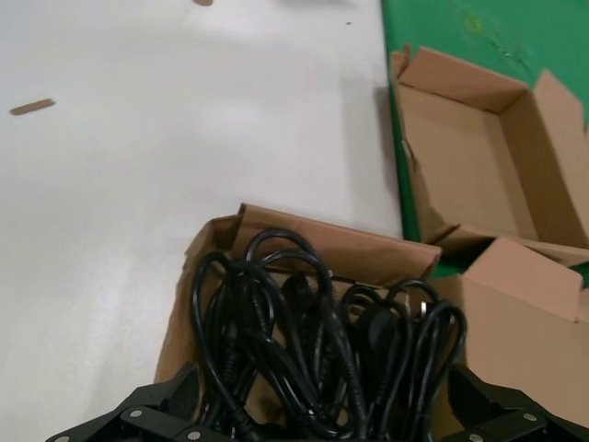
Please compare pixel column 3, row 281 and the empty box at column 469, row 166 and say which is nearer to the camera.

pixel column 3, row 281

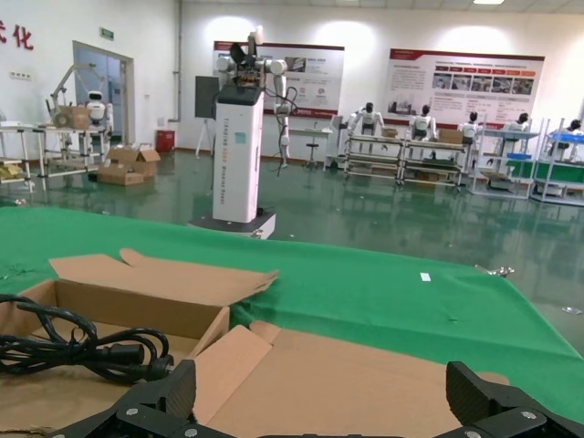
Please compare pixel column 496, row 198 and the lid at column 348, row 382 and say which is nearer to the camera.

the lid at column 348, row 382

